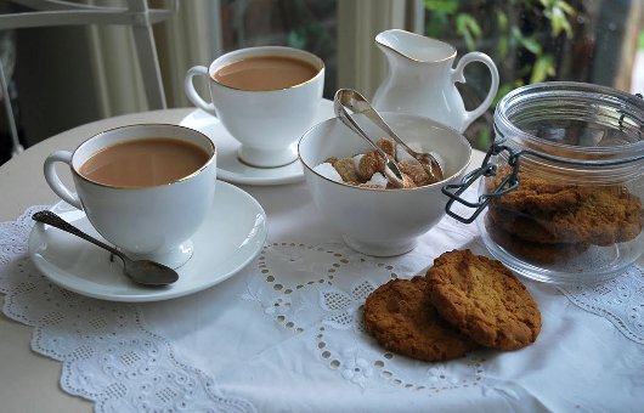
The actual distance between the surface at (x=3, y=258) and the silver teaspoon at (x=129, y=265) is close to 9.5 cm.
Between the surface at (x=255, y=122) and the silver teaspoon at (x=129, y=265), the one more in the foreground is the silver teaspoon at (x=129, y=265).
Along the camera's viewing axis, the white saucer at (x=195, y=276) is 70.3 cm out.
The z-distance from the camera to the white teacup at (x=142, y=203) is 67.2 cm.
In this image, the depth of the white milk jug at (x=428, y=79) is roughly 81.4 cm.
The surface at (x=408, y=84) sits 82.0 cm from the camera.
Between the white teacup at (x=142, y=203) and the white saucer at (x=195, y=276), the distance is 6.2 cm.
